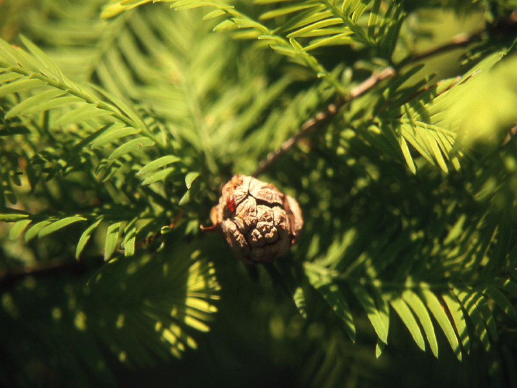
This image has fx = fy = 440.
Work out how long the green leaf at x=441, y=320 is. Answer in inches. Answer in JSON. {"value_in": 0.7}
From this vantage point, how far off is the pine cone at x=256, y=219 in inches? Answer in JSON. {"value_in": 3.8}
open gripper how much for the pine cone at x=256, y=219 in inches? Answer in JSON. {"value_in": 0.8}
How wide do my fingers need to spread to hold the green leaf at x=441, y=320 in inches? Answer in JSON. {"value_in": 0.1}
